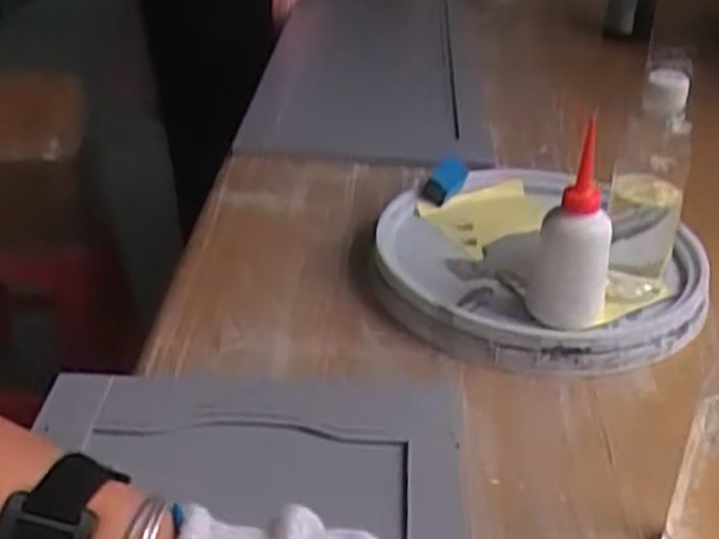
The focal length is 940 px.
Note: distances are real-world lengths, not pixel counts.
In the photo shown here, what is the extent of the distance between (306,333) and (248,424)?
0.584 feet

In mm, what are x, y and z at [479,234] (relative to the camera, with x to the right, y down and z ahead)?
(116, -34, 901)

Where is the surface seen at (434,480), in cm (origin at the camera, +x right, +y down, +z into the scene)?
(5.3, 14.7, 65.2)

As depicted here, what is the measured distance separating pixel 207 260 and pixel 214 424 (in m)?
0.391

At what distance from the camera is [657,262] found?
2.624 feet

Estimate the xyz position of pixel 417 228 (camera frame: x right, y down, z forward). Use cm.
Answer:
(5.6, -4.0, 89.3)

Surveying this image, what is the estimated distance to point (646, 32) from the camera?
1.432 meters

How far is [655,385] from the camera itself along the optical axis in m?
0.745

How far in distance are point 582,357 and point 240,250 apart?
16.67 inches

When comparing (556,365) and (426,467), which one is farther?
(556,365)

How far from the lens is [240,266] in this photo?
102.5 centimetres

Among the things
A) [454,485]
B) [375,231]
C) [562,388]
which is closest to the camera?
[454,485]

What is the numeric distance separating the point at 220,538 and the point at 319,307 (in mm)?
486

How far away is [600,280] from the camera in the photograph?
0.750 metres

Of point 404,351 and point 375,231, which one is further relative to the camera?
point 375,231

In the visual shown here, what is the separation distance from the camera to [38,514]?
36.1 cm

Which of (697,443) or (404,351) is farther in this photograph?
(404,351)

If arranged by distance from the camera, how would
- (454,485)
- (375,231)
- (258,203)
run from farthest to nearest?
(258,203) > (375,231) > (454,485)

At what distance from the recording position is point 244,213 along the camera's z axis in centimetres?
97.1

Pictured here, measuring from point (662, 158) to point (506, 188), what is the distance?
0.764 ft

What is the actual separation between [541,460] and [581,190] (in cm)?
20.6

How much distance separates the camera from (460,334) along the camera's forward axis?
75.7cm

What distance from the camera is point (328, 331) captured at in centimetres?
82.3
